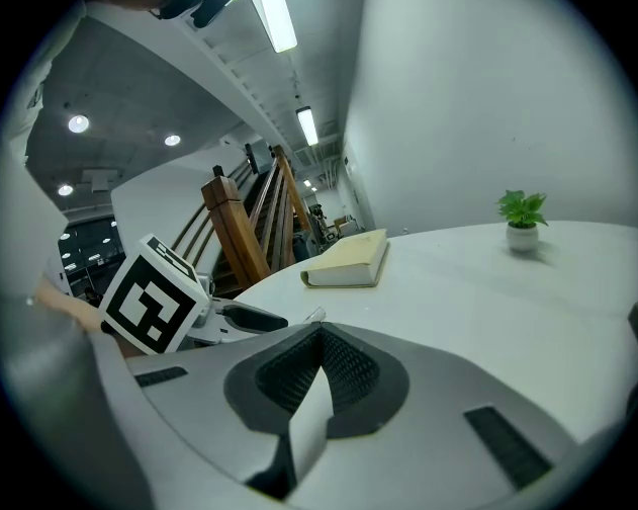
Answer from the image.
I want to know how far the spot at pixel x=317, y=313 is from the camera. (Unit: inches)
9.3

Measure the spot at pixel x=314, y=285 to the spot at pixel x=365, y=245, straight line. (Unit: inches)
5.7

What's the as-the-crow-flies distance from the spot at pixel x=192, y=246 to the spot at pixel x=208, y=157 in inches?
90.5

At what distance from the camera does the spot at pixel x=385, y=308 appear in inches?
7.9

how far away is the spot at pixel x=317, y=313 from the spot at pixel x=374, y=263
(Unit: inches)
5.2

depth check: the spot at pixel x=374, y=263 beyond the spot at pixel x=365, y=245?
no

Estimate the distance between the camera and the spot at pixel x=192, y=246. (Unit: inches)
73.2

